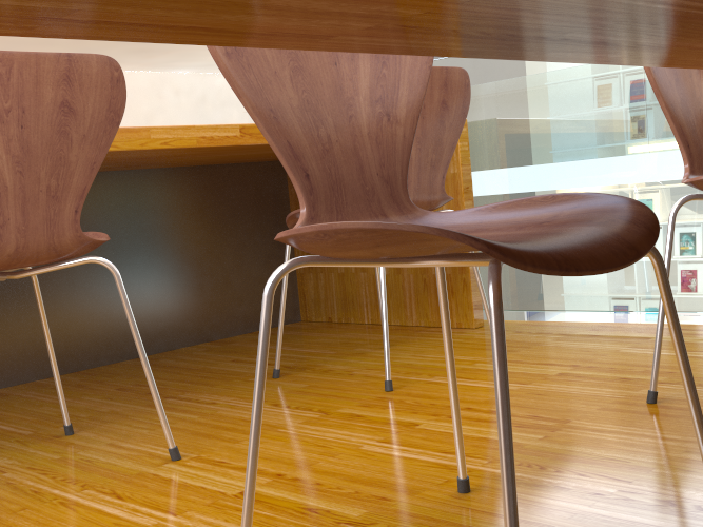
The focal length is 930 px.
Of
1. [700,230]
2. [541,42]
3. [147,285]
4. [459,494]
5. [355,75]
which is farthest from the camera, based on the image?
[147,285]

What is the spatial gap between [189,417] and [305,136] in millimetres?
1008

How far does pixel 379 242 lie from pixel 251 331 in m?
2.24

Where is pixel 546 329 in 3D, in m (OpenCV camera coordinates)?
(0.53, 0.18, 2.62)

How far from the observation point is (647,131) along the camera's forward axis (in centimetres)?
249

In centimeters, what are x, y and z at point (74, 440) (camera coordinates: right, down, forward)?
(-54, 35, 179)

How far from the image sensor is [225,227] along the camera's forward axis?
118 inches

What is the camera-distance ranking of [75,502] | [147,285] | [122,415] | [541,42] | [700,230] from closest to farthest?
[541,42]
[75,502]
[122,415]
[700,230]
[147,285]

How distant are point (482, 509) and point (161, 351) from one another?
5.68 feet

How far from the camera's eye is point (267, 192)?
3121mm

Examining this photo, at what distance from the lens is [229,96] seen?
13.8 m

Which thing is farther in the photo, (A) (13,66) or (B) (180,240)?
(B) (180,240)

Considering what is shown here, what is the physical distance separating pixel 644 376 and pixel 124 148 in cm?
115

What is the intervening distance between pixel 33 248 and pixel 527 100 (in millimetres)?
1649

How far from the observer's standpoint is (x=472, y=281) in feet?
8.94

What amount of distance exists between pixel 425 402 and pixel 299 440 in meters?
0.32

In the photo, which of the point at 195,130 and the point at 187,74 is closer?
the point at 195,130

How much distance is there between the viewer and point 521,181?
2728 millimetres

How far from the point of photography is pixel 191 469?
1.53 m

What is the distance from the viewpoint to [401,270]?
9.49 feet

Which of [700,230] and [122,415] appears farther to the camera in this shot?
[700,230]

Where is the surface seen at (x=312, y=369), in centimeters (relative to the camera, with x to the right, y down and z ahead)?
(-10, 26, 232)

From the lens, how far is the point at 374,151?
1.14 m
